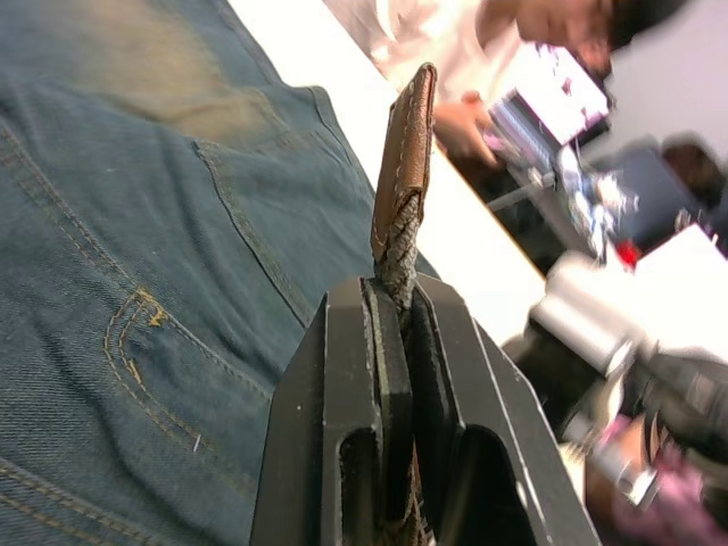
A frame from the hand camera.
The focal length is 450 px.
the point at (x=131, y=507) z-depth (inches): 6.3
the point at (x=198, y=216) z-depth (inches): 10.0
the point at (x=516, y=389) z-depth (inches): 2.5
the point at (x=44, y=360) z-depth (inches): 6.6
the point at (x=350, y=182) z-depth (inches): 15.2
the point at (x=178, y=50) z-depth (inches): 13.4
